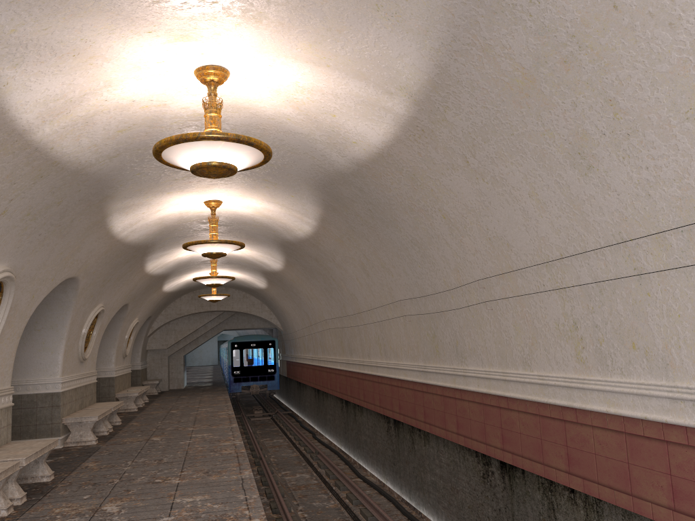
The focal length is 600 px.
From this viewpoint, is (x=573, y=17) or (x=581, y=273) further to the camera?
(x=581, y=273)

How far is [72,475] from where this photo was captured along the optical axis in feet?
26.7

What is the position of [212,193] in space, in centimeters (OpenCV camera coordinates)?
(-211, -105, 943)

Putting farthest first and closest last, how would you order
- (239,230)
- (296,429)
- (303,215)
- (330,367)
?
(296,429), (330,367), (239,230), (303,215)

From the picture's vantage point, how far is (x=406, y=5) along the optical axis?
12.9 feet

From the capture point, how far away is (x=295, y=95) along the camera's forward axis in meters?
5.67

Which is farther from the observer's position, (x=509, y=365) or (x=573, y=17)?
(x=509, y=365)

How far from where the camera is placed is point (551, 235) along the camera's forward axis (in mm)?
4798

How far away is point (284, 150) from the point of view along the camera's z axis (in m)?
7.18

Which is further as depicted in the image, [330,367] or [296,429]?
[296,429]

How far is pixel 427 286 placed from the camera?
773cm

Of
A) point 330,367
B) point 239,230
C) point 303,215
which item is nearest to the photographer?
point 303,215

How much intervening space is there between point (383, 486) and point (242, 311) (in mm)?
14136

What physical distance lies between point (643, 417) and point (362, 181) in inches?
159

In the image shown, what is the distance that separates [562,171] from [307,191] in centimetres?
470

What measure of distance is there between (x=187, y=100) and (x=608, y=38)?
3933mm

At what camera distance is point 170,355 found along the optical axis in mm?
24704

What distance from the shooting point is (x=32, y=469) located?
308 inches

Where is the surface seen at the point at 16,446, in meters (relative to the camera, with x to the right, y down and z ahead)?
(-4.16, 2.34, 7.57)

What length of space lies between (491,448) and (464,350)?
115 cm

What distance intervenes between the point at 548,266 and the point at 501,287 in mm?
910

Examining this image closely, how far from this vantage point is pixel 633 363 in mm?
4243

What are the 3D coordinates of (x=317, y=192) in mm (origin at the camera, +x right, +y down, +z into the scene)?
(-407, -941, 8304)
